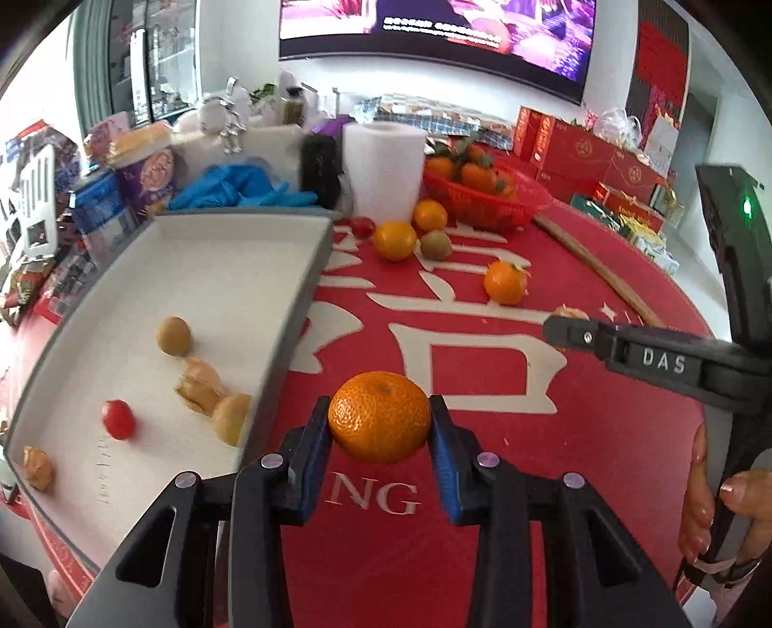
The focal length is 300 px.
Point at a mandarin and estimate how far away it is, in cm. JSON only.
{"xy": [380, 417], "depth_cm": 9.3}
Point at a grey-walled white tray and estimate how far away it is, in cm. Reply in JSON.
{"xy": [232, 271], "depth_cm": 22.7}
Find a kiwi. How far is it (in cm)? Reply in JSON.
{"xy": [172, 336], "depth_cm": 15.4}
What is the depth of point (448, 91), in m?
1.321
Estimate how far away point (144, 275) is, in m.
0.219
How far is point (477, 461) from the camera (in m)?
0.078
